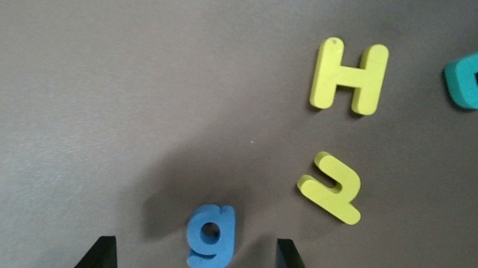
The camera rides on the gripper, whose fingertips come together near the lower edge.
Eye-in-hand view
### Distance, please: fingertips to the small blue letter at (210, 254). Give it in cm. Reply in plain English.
The Euclidean distance from the gripper fingertips to the small blue letter at (210, 254) is 0.8 centimetres.

